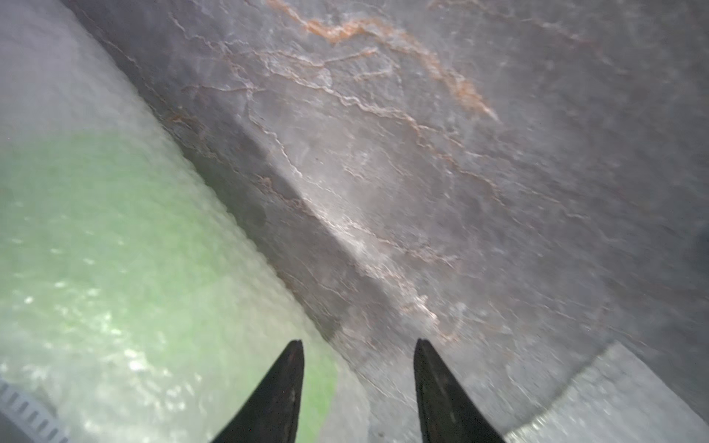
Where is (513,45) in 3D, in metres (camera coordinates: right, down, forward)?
(0.087, -0.087, 0.137)

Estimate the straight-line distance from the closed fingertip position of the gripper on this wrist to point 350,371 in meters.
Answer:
0.100

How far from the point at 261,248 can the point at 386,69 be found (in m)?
0.131

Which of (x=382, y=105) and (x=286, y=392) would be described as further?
(x=382, y=105)

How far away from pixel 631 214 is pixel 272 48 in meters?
0.231

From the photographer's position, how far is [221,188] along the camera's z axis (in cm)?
16.5

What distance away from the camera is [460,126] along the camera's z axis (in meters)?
0.146

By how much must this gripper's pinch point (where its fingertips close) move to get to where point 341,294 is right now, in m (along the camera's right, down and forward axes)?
(-0.010, 0.000, 0.075)

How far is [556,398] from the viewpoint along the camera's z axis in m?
0.170

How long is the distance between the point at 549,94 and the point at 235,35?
18.5cm

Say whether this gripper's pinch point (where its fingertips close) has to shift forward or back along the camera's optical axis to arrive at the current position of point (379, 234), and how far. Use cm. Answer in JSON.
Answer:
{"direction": "forward", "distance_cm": 6.6}

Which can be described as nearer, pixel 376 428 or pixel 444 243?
pixel 444 243

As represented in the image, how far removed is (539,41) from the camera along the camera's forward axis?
13.5 cm

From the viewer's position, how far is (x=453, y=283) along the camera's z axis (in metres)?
0.162

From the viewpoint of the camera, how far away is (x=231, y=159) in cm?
16.1

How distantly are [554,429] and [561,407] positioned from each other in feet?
0.056

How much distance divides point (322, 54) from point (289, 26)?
0.024 metres

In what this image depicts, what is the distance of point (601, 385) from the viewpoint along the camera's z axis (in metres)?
0.165

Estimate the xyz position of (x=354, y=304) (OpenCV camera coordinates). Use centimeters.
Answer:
(-0.1, 5.7, 17.1)

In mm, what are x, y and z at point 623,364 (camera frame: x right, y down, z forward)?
(174, 91, 162)

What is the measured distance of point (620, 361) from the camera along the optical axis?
0.530 feet

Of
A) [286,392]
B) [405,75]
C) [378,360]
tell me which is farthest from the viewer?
[378,360]

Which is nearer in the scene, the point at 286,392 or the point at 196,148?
the point at 286,392

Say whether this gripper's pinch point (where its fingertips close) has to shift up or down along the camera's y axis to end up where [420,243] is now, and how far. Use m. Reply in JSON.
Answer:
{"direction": "up", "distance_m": 0.034}

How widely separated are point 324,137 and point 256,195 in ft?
0.188

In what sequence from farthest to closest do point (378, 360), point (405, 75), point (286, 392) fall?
1. point (378, 360)
2. point (405, 75)
3. point (286, 392)

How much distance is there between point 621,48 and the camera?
133 millimetres
